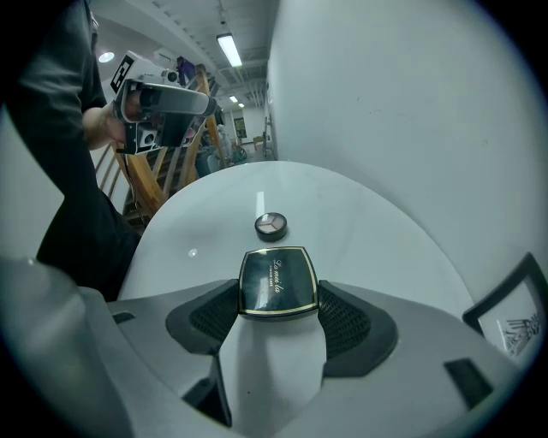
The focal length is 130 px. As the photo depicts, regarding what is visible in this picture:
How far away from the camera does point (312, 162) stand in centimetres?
71.4

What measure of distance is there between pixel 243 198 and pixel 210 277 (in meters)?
0.19

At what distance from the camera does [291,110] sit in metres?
0.92

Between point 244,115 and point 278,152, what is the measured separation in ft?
9.68

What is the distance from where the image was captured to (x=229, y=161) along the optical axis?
9.921ft

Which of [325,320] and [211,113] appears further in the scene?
[211,113]

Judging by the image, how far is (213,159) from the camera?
6.640 ft

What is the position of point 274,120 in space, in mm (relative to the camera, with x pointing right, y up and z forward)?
(21, 1818, 2052)

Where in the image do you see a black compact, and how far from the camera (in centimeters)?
(275, 281), 9.3 centimeters

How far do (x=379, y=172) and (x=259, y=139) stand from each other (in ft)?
15.69

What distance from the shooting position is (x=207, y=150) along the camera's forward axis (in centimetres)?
186.1

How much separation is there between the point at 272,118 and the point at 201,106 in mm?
2913

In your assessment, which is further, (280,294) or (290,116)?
(290,116)

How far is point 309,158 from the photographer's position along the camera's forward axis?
748 mm

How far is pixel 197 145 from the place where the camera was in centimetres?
174.2

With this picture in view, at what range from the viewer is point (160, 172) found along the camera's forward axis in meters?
1.09

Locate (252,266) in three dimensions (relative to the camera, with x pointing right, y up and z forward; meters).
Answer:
(-0.017, -0.039, 0.101)

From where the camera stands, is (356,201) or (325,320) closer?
(325,320)
